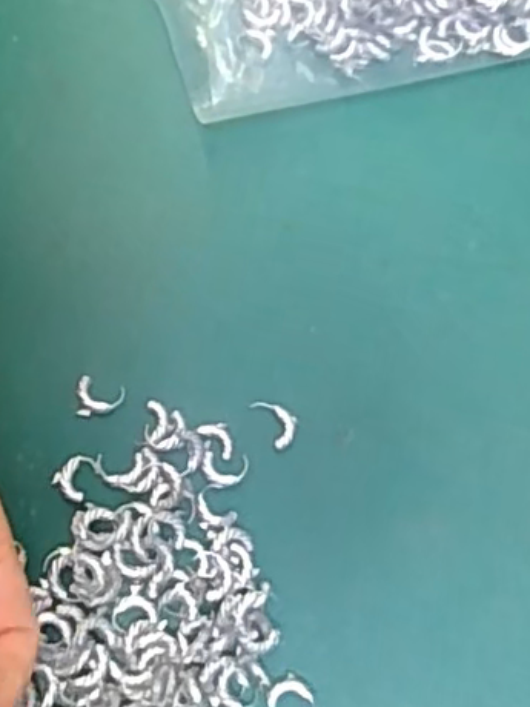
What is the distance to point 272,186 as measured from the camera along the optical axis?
0.302m

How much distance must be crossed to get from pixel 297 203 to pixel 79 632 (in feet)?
0.514

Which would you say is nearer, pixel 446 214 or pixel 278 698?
pixel 278 698

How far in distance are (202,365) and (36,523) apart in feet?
0.240

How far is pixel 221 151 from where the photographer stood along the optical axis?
0.302 meters

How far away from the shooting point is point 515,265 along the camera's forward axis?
308mm

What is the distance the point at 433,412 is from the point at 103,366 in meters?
0.111

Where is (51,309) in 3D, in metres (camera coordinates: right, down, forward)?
(-0.072, -0.015, 0.289)

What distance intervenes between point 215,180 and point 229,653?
0.154 metres

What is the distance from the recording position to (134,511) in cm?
27.9

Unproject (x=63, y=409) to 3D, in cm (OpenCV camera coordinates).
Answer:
(-6.7, 1.8, 28.4)

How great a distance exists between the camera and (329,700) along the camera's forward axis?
0.921ft

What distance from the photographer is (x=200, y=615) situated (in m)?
0.274

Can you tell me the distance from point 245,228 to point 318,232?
0.026 meters

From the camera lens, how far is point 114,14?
30.8cm

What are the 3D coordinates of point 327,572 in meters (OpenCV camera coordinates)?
(0.019, 0.068, 0.285)

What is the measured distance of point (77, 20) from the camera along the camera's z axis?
0.306 m

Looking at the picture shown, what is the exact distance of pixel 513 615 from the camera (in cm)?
29.1

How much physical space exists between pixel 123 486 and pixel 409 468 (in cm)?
9.3
